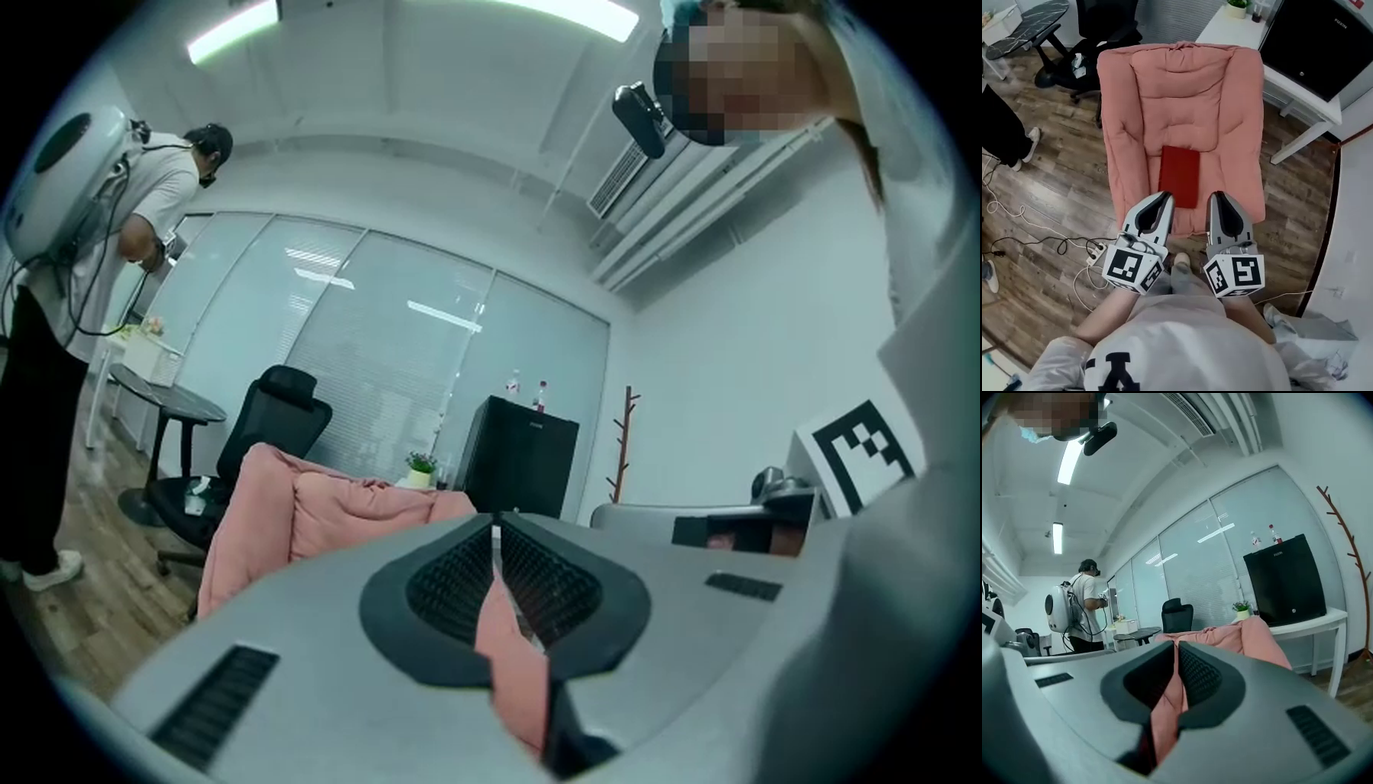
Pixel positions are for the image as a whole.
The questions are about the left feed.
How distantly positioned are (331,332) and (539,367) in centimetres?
141.7

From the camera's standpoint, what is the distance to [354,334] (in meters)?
1.325

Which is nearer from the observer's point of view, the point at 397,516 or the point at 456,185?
the point at 397,516

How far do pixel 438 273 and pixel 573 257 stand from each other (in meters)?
1.245

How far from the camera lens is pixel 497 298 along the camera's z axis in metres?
1.619

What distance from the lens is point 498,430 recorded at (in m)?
0.879

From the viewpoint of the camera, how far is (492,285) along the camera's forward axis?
163.3cm

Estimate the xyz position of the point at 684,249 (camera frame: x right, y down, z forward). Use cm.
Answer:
(164.2, -127.9, 144.3)

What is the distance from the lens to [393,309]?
55.70 inches

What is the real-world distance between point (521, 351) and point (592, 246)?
59.15 inches

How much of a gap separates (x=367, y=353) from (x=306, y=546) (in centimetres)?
119.5

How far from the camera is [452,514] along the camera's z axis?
63.9cm

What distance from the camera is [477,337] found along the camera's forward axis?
1.517 metres

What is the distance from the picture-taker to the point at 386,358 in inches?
52.99

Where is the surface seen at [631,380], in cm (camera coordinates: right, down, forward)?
(112.6, -13.7, 173.1)

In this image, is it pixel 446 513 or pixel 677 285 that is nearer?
pixel 446 513

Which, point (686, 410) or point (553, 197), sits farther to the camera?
point (553, 197)
